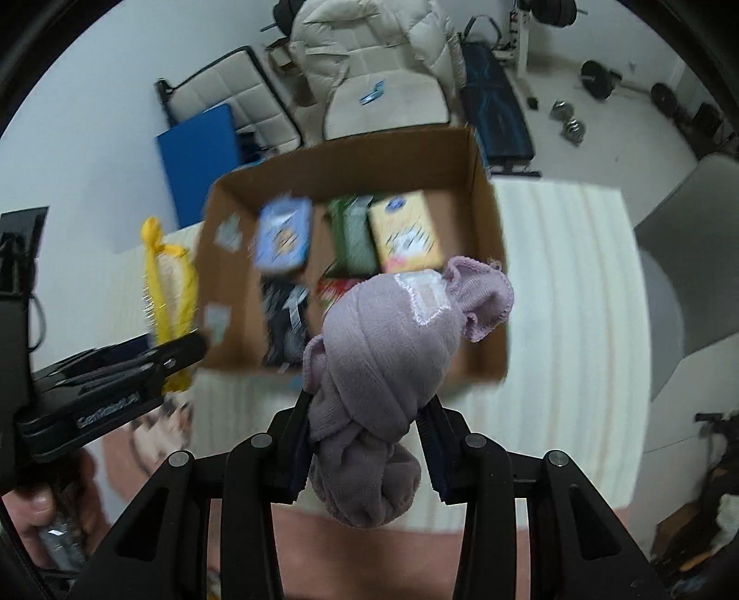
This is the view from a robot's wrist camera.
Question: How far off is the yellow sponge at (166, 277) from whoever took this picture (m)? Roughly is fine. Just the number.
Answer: 0.15

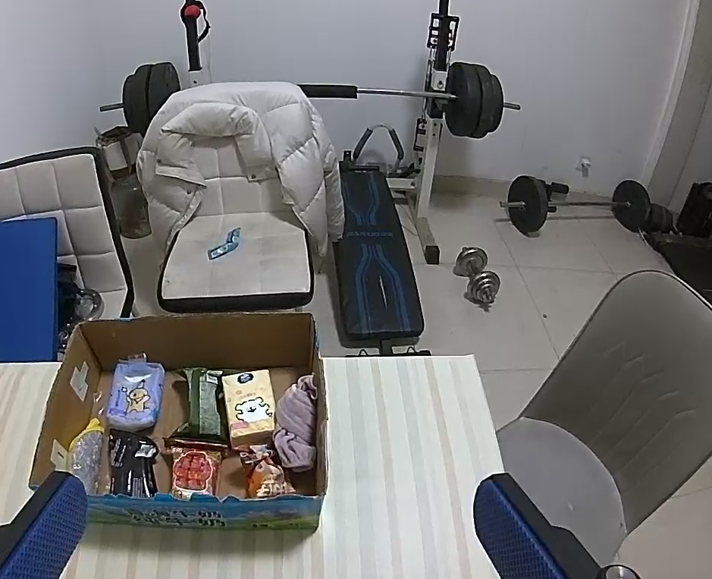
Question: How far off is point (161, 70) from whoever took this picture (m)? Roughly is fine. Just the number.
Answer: 1.53

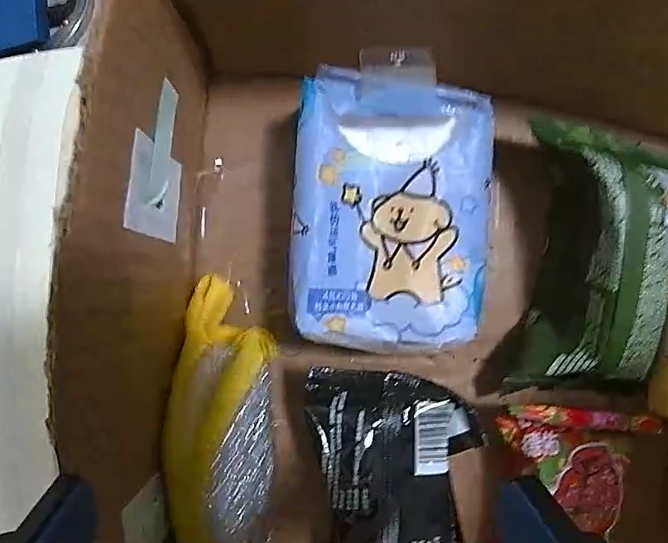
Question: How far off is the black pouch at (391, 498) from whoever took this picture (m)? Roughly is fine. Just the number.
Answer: 0.18

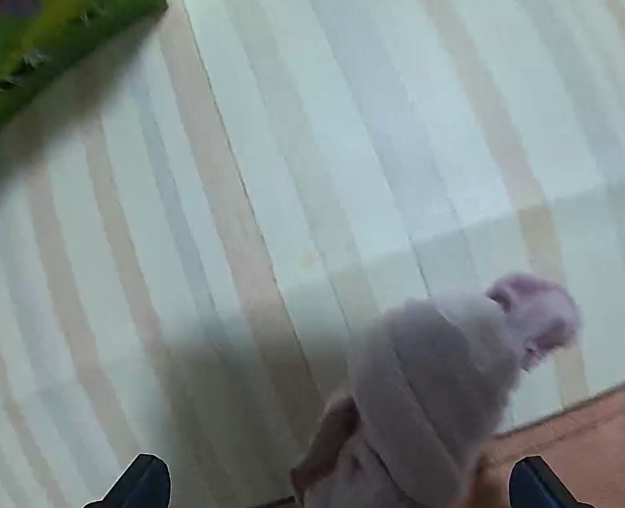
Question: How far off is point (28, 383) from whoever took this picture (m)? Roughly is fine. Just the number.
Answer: 0.16

